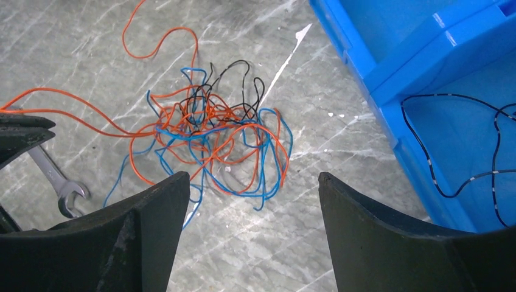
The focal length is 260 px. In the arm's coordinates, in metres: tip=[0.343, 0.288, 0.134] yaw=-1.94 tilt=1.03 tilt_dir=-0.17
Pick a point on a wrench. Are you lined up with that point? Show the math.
Wrench: pixel (69, 188)
Going straight down, the gripper lands at: (296, 178)
Error right in the picture ≈ -0.305 m
Error up in the picture ≈ -0.013 m
Picture right, in the arm's axes = (cos(yaw), sin(yaw)) = (cos(-1.94), sin(-1.94)) = (-0.361, -0.933)
Picture up, in the arm's axes = (-sin(yaw), cos(yaw)) = (0.933, -0.361)
Move = error right * picture right + error up * picture up = -0.305 * (-0.361, -0.933) + (-0.013) * (0.933, -0.361) = (0.098, 0.289) m
New position = tip + move = (0.343, 0.288) + (0.098, 0.289) = (0.441, 0.577) m
Length of the move = sqrt(0.098^2 + 0.289^2) = 0.305 m
Lined up (within 0.02 m)? 0.305 >= 0.02, so no
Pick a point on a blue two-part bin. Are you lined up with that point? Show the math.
Blue two-part bin: pixel (420, 47)
Going straight down, the gripper lands at: (296, 178)
Error right in the picture ≈ 0.093 m
Error up in the picture ≈ 0.075 m
Picture right, in the arm's axes = (cos(yaw), sin(yaw)) = (cos(-1.94), sin(-1.94)) = (-0.361, -0.933)
Picture up, in the arm's axes = (-sin(yaw), cos(yaw)) = (0.933, -0.361)
Move = error right * picture right + error up * picture up = 0.093 * (-0.361, -0.933) + 0.075 * (0.933, -0.361) = (0.036, -0.114) m
New position = tip + move = (0.343, 0.288) + (0.036, -0.114) = (0.379, 0.174) m
Length of the move = sqrt(0.036^2 + (-0.114)^2) = 0.120 m
Lined up (within 0.02 m)? 0.120 >= 0.02, so no
